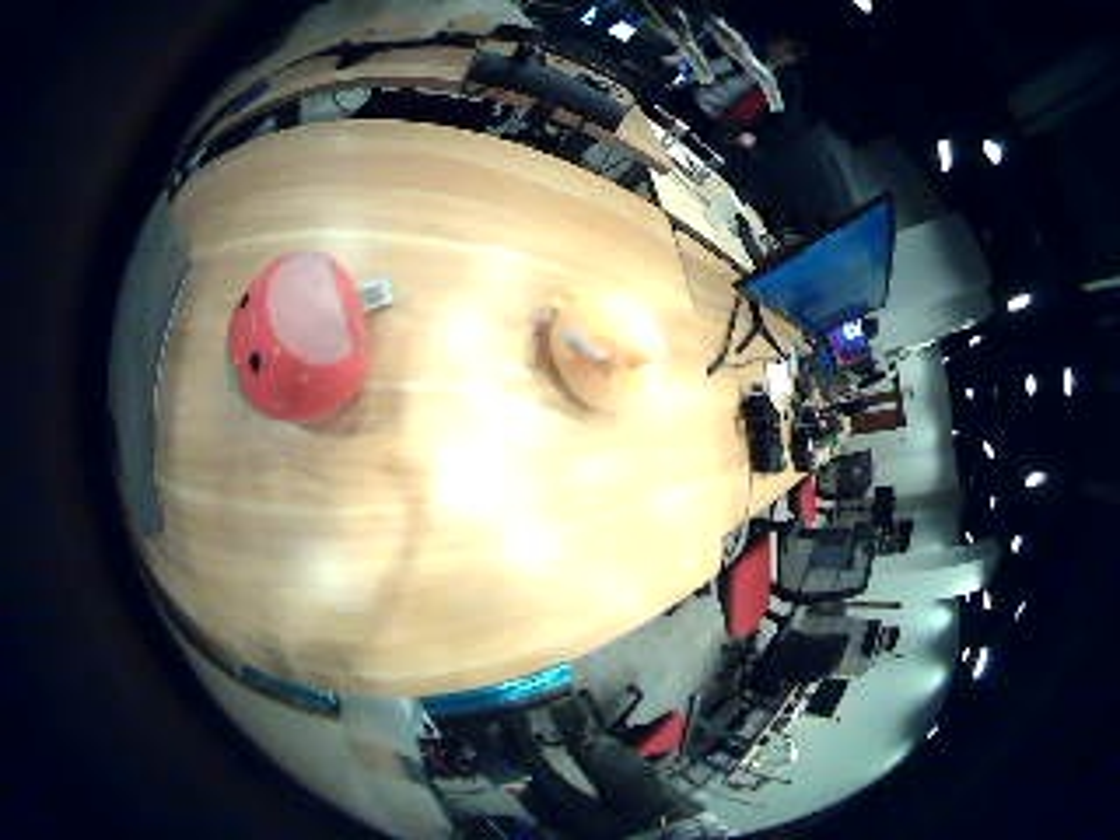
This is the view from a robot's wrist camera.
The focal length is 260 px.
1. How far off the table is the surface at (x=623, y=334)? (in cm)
10.5 cm
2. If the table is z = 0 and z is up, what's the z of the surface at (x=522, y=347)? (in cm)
0.0 cm
